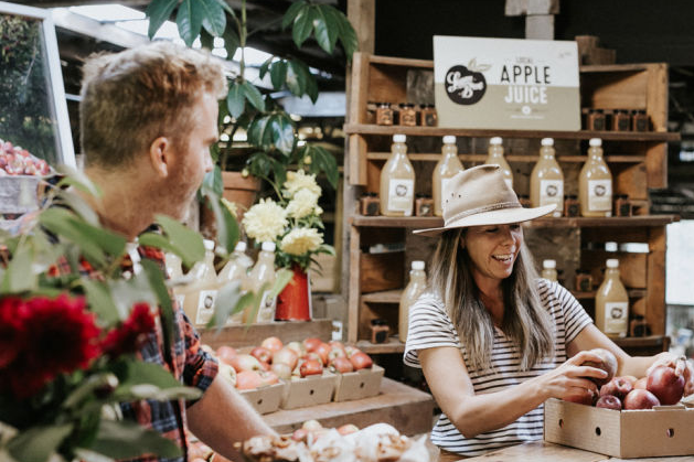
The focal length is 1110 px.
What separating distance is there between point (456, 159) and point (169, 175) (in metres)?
3.06

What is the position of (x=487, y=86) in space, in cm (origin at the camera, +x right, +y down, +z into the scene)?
(62, -64, 490)

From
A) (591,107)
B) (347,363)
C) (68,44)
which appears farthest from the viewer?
(68,44)

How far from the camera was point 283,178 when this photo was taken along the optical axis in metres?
5.58

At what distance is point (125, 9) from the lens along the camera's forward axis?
9.63 metres

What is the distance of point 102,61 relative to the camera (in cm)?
185

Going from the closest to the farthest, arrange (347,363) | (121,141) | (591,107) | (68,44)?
(121,141), (347,363), (591,107), (68,44)

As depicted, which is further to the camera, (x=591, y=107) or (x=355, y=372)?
(x=591, y=107)

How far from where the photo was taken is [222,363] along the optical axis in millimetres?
3906

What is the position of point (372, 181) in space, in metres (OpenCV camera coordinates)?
(0.11, -0.22, 4.96)

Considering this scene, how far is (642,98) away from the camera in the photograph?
5.07m

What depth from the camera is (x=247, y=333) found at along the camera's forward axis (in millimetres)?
4290

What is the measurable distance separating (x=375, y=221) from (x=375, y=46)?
2.64 metres

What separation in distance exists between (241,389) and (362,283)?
4.13ft

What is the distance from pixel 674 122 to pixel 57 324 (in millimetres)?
13019

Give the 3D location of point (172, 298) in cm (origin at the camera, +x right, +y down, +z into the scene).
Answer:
(-25, 10, 163)

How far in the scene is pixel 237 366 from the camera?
12.9ft

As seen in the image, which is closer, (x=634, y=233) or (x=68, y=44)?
(x=634, y=233)

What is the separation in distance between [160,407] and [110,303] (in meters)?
0.65

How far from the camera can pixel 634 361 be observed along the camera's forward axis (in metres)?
3.11

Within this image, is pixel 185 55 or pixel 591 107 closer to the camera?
pixel 185 55

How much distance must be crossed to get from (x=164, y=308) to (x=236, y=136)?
36.4 feet

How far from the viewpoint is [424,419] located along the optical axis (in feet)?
14.6
